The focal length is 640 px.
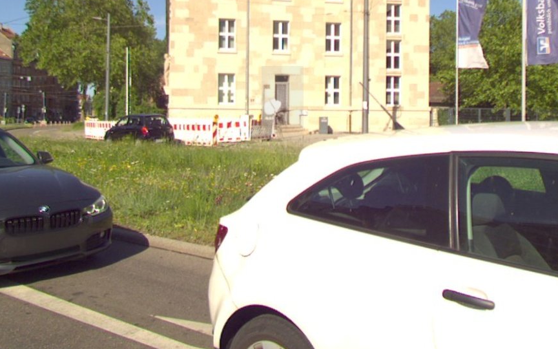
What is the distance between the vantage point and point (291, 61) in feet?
139

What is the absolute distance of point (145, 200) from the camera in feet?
32.6

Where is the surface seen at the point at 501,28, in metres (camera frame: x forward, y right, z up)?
(64.98, 22.78, 14.55)

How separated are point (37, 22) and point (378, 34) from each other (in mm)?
38075

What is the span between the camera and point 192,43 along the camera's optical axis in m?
41.2

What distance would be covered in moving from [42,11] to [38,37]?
12.1ft

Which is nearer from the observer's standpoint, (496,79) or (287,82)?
(287,82)

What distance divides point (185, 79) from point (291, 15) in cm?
820

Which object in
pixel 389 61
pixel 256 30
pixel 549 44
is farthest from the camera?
pixel 389 61

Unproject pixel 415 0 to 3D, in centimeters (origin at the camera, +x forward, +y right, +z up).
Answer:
(4195, 905, 1119)

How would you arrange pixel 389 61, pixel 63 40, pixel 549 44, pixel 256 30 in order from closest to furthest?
pixel 549 44, pixel 256 30, pixel 389 61, pixel 63 40

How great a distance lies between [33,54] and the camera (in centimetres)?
6705

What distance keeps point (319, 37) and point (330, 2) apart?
2397 mm

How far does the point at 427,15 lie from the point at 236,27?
42.0 ft

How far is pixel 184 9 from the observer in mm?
40926

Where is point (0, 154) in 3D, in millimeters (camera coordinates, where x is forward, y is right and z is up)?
(7774, -3359, 241)

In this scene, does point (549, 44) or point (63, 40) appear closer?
point (549, 44)

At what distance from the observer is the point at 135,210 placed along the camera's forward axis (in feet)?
29.1

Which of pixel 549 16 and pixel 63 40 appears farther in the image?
pixel 63 40

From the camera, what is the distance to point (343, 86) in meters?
43.2

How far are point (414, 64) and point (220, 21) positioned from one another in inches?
519

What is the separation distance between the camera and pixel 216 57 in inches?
1635

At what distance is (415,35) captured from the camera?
1664 inches
